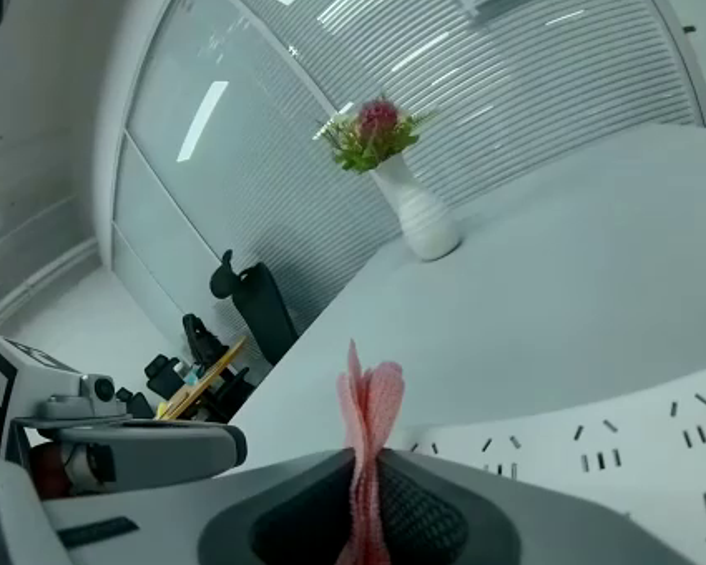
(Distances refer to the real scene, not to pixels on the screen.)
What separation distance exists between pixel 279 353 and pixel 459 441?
53.88 inches

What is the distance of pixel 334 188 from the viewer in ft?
3.28

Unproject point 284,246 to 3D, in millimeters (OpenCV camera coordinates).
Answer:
(-339, -183, 1259)

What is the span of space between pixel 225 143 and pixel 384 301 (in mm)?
1174

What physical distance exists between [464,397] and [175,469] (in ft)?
0.62

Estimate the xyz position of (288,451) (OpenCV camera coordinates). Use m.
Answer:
(-0.076, 0.185, 0.237)

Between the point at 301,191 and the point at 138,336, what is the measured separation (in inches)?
127.98

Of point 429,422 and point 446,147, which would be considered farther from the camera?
point 446,147

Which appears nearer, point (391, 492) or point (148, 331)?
point (391, 492)

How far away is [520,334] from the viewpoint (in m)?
0.18

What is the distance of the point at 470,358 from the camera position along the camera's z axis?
19.5cm

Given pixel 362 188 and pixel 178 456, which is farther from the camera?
pixel 362 188

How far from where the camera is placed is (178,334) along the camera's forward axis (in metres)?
2.59

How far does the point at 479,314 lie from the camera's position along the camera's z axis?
24.0 cm

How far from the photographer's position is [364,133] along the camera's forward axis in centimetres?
40.8

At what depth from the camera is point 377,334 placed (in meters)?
0.35

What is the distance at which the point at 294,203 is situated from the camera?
111.4cm
